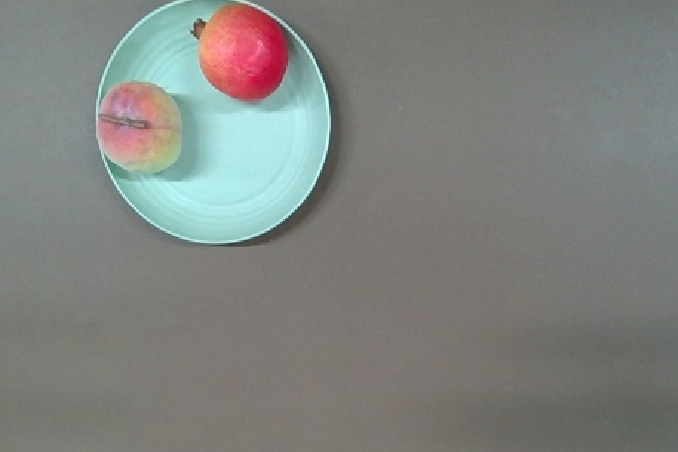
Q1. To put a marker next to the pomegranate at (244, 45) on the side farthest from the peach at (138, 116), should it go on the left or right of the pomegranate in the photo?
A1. right

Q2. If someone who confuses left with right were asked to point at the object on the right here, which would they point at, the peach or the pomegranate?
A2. the peach

